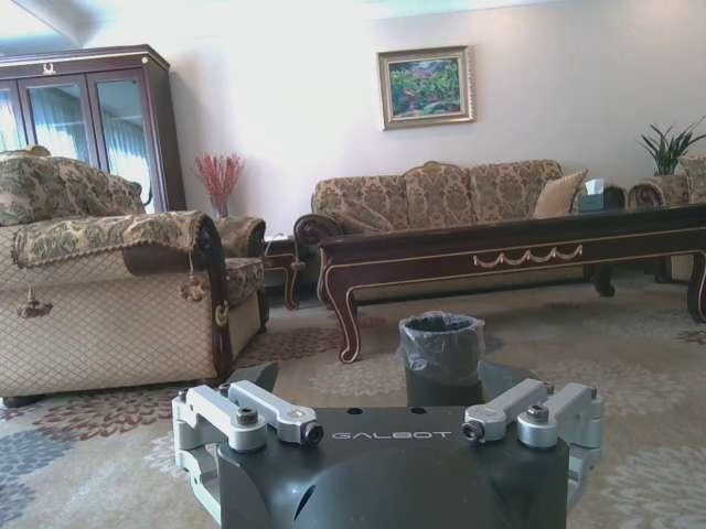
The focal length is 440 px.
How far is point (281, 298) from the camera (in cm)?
362.1
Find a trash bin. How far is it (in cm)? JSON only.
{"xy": [442, 346], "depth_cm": 113.2}
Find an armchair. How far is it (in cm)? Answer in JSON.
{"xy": [121, 297], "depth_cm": 153.2}
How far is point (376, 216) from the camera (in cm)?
309.5
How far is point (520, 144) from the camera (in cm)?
378.7
